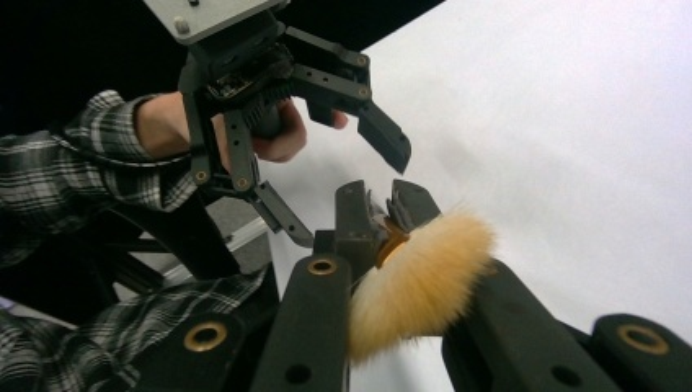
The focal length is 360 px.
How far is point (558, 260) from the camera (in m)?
0.206
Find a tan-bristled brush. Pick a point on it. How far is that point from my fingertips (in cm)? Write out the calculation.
Where the fingertips would meet: pixel (373, 216), depth ~ 11.2 cm
Tan-bristled brush: pixel (412, 296), depth ~ 6.9 cm
Ahead = object depth - fingertip depth = 6.9 - 11.2 = -4.3 cm
Right of the fingertips ~ 0.4 cm
Down from the fingertips ~ 1.3 cm
Total distance = sqrt(ahead**2 + right**2 + down**2) = sqrt((-4.3)**2 + 0.4**2 + 1.3**2) = 4.5 cm
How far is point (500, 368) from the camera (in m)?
0.053
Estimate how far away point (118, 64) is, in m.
0.637
